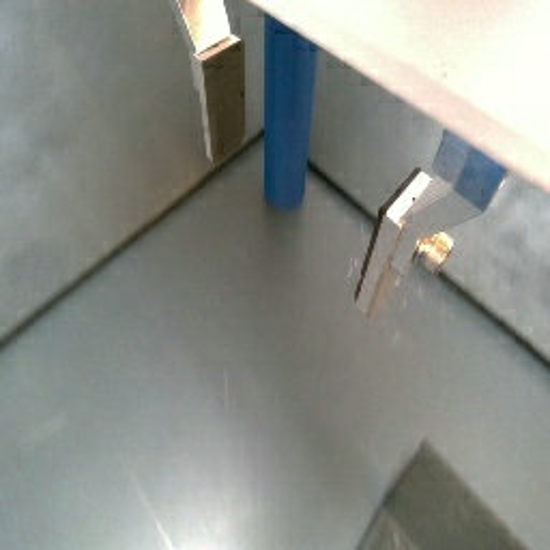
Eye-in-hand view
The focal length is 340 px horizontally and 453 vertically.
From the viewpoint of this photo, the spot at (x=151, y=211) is 12 inches away.
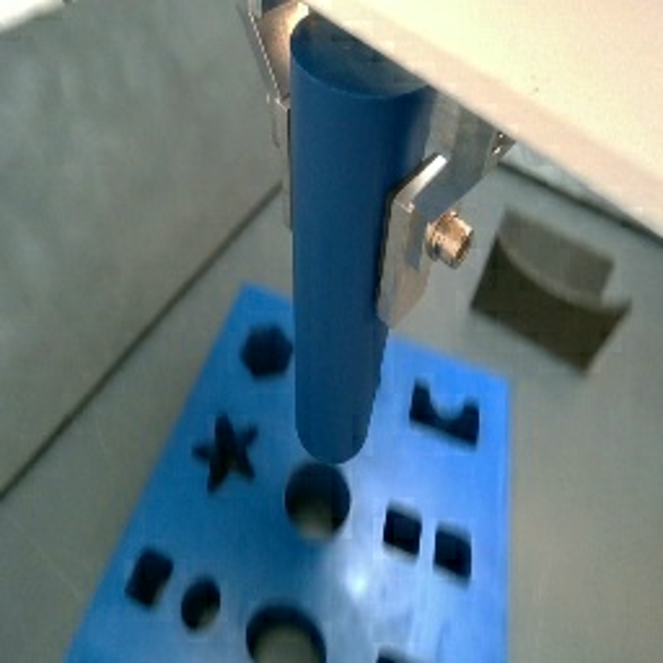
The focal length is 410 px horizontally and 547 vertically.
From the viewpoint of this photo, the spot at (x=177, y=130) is 16 inches away.
